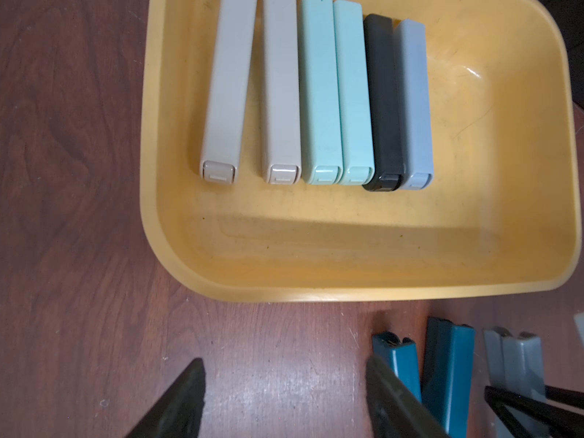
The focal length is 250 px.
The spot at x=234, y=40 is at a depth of 18.0 cm.
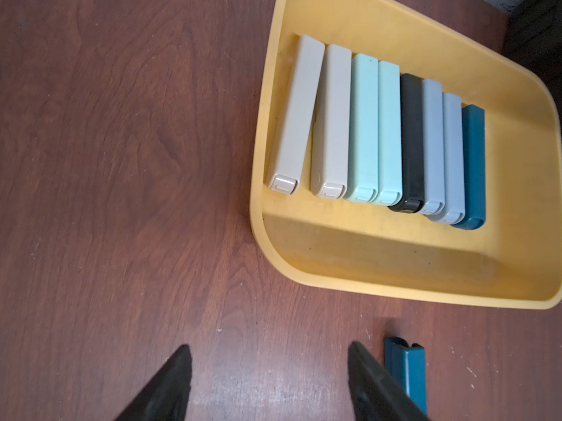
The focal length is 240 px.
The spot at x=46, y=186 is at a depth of 18.0 cm.
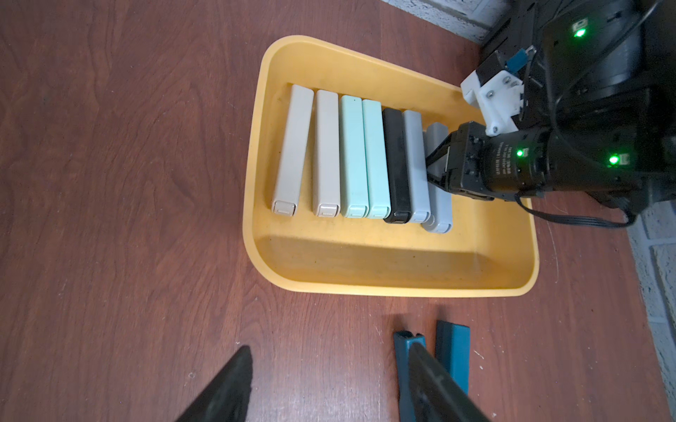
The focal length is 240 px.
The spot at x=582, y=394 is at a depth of 36.4 cm.
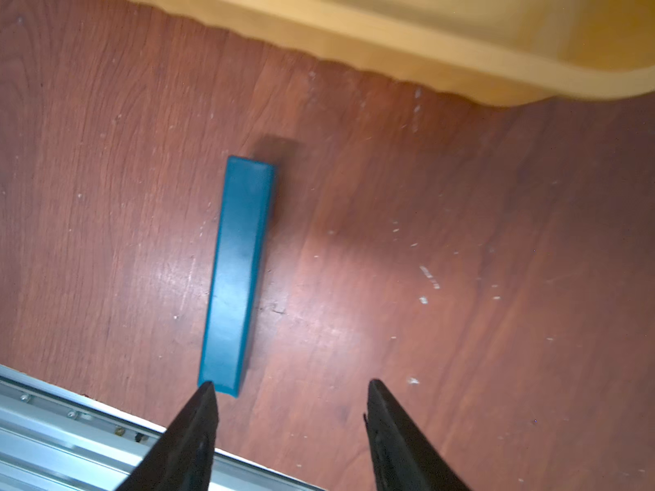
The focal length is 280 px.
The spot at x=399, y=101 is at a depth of 17.3 cm.
